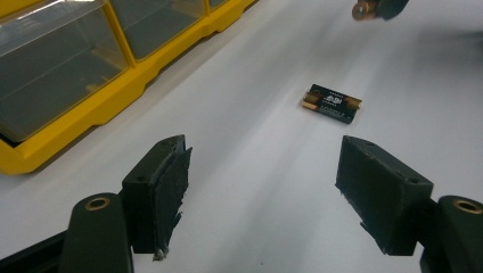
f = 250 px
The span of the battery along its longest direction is 5.0 cm.
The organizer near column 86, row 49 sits 20.5 cm from the camera.
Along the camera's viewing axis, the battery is 23.5 cm out.
